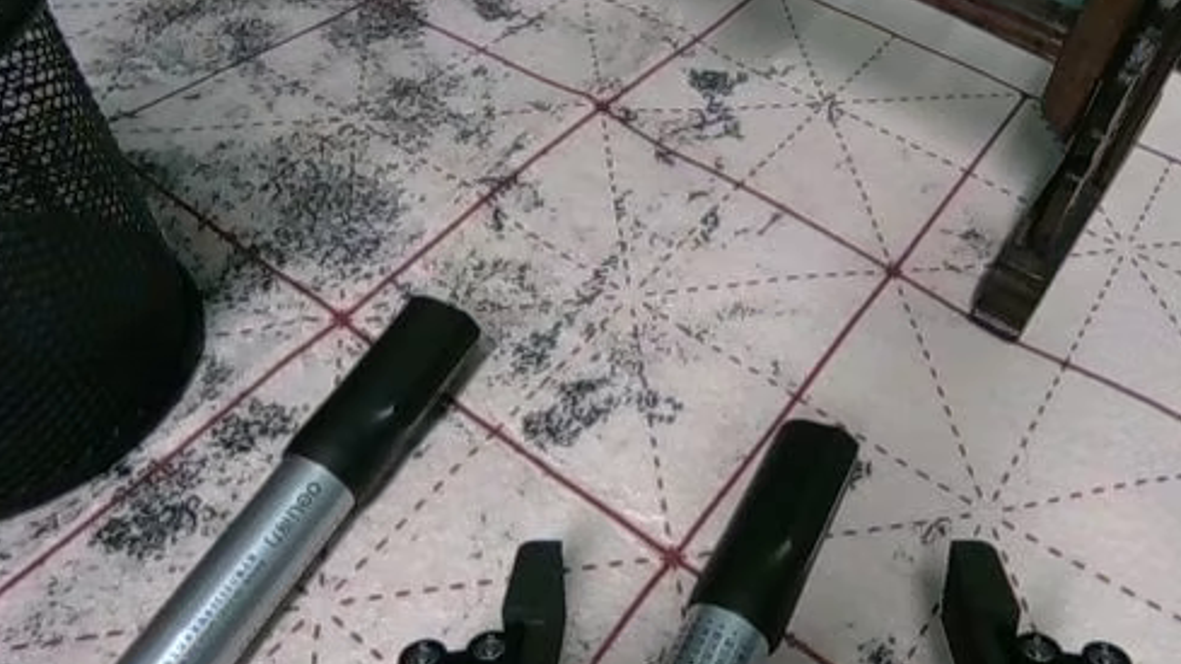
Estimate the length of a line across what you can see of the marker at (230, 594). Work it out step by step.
Physical size ≈ 1.6 cm
Edges: (196, 566), (265, 622)
Size in the image = √((265 − 196)² + (622 − 566)²) = 89 px
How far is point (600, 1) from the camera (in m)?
0.330
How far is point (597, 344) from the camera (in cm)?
23.4
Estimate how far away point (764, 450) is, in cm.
21.8
